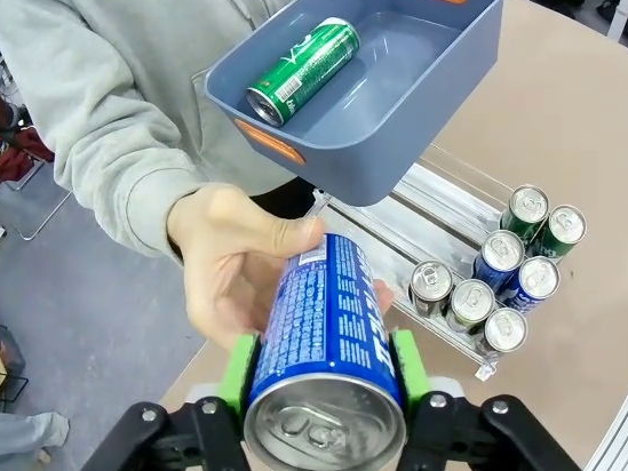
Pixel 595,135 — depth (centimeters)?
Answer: It's about 60.9 cm away.
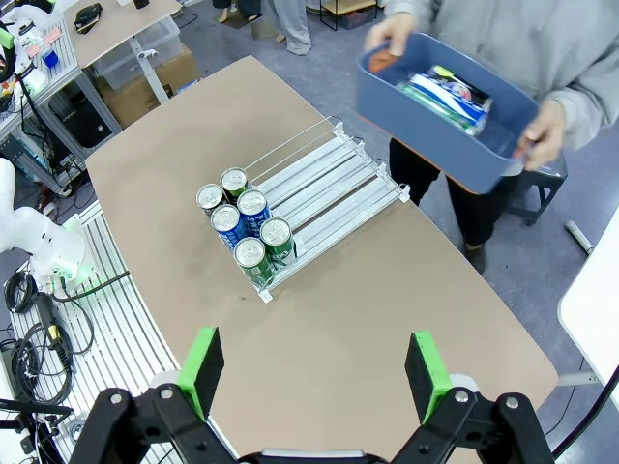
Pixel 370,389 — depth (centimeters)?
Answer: It's about 59.4 cm away.
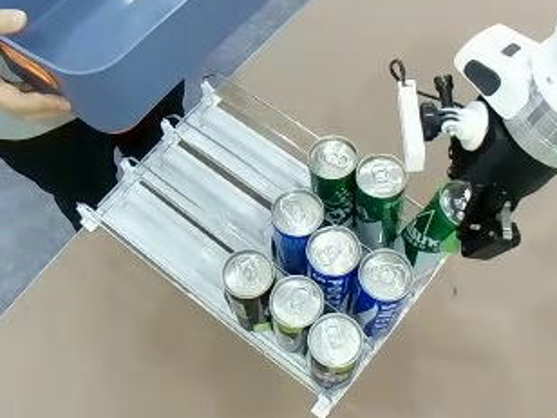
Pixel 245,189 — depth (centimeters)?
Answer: It's about 79.7 cm away.
